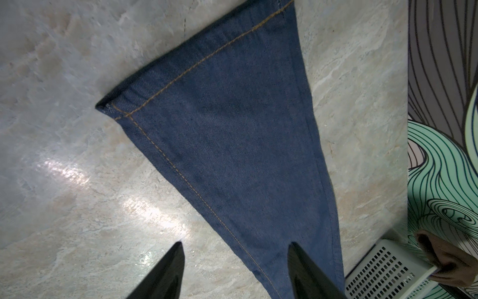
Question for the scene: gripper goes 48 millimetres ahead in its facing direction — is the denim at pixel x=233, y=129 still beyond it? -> yes
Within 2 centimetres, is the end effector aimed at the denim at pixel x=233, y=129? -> no
